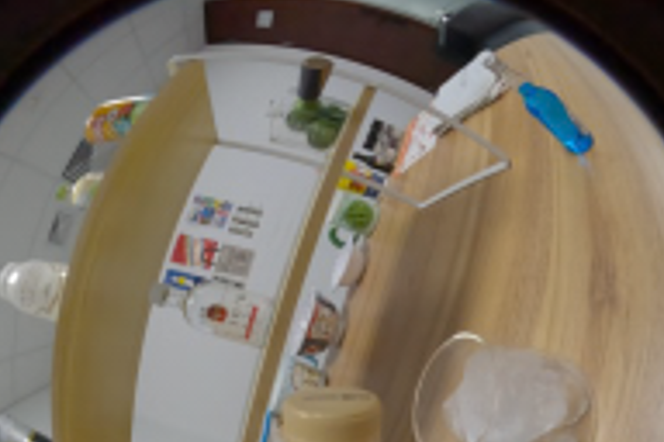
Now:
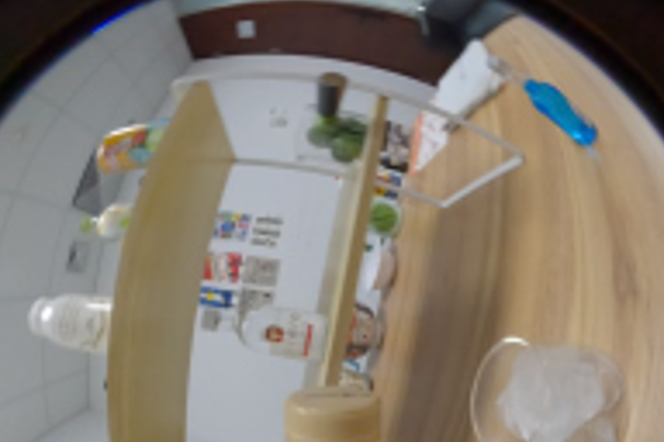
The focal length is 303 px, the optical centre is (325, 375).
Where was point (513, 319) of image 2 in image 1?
[475, 322]
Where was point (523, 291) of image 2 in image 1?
[489, 295]
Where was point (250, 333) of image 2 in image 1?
[194, 310]
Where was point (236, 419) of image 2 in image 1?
[195, 407]
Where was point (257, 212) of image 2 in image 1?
[239, 201]
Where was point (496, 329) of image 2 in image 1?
[455, 333]
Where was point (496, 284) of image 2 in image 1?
[461, 287]
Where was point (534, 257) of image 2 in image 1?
[504, 261]
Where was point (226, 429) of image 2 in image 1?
[184, 417]
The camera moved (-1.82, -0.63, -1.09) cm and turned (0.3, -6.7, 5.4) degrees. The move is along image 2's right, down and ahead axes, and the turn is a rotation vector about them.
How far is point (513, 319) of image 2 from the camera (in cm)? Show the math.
Match in image 1: (475, 322)
Lens distortion: too large to triangulate
Depth by eye ≈ 23.0 cm
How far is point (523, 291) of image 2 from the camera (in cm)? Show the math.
Match in image 1: (489, 295)
Lens distortion: too large to triangulate
Depth by eye ≈ 21.6 cm
